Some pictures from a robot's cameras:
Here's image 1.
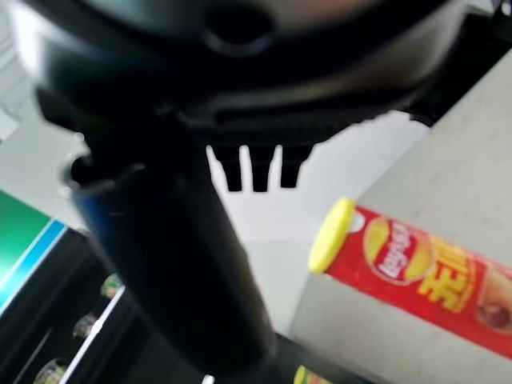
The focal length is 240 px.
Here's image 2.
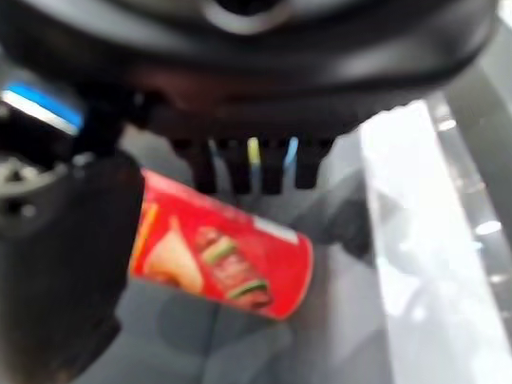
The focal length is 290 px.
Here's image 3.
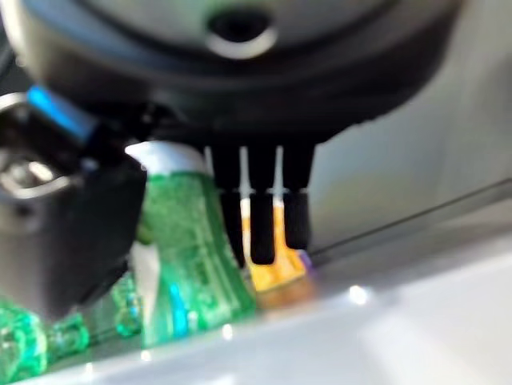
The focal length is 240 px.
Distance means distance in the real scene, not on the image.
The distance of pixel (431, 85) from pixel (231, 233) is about 23.2cm.
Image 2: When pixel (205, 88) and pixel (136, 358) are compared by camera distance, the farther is pixel (136, 358).
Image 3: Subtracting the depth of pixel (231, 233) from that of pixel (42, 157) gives -6.2cm.
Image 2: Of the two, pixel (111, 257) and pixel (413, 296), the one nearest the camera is pixel (111, 257).
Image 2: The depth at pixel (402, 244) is 12.0cm.
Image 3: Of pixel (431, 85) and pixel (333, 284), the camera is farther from pixel (431, 85).
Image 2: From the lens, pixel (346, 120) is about 6.6cm away.
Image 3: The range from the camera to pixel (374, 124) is 23.4cm.
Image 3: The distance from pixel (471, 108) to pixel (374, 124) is 7.4cm.
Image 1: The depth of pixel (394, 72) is 5.7cm.
